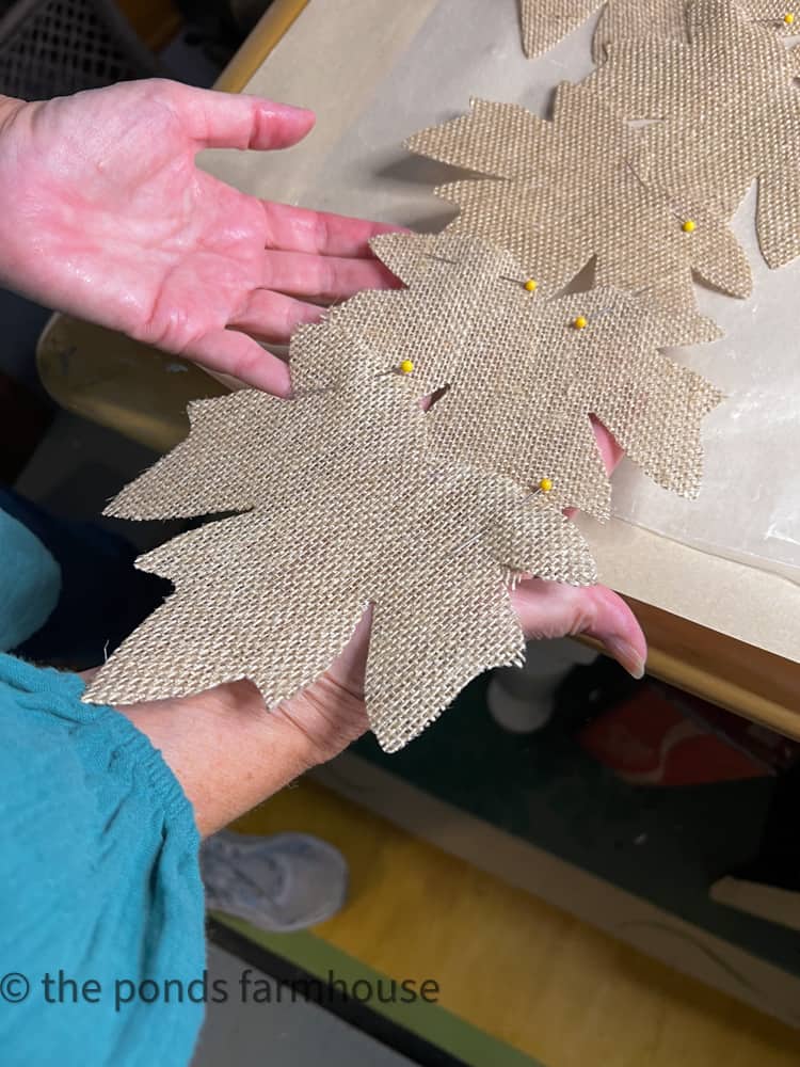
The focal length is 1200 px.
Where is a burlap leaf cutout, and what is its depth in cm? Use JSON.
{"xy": [334, 557], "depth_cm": 45.8}
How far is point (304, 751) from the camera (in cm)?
46.3
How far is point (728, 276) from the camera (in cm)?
52.1
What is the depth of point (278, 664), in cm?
44.0
